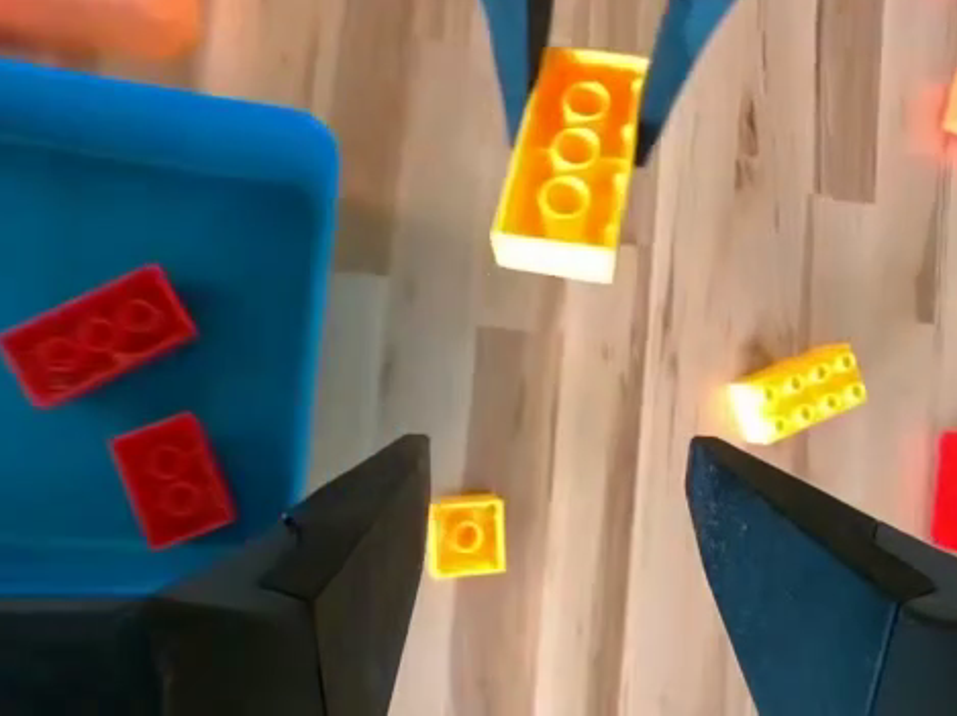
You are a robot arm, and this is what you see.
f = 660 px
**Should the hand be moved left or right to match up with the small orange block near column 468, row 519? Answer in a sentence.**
Relative to the gripper, the small orange block near column 468, row 519 is on the left.

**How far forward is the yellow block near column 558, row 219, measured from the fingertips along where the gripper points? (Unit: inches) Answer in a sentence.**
The forward distance from the fingertips along the gripper's pointing direction to the yellow block near column 558, row 219 is 3.2 in.

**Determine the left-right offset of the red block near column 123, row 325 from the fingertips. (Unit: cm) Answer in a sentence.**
The left/right displacement of the red block near column 123, row 325 relative to the tool tip is 16.8 cm to the left.

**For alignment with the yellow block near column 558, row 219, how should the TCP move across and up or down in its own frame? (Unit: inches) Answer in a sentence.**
Move the gripper 0.1 in to the right and 1.1 in up.

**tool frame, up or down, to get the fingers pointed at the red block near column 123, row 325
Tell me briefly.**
Go down.

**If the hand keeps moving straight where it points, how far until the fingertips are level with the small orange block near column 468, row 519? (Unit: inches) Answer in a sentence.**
The fingertips would come level with the small orange block near column 468, row 519 after a forward move of 6.2 in.

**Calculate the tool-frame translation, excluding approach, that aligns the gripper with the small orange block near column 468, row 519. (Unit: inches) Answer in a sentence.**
The gripper should go 1.2 in to the left and 4.6 in down.

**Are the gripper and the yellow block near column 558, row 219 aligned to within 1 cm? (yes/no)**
No

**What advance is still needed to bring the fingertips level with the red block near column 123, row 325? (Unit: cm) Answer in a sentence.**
Depth-wise, along the approach, the red block near column 123, row 325 lies in front of the fingers by 15.8 cm.

